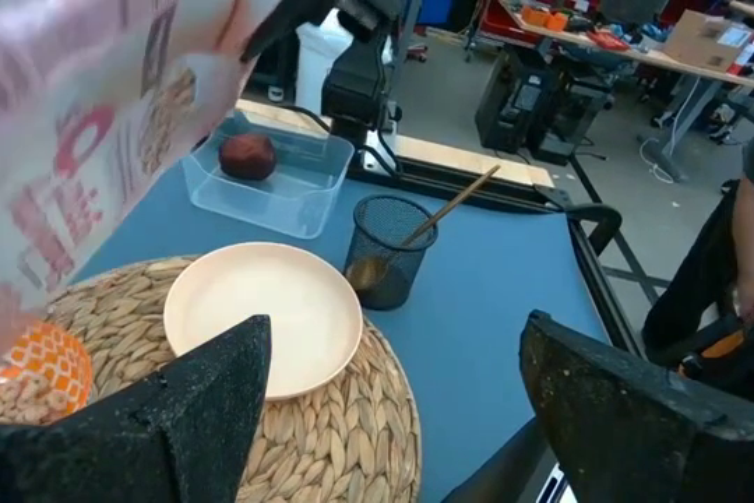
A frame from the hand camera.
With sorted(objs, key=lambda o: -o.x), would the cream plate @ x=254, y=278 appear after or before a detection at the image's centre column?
After.
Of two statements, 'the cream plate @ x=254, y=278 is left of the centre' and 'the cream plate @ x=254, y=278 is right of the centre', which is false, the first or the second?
The second.
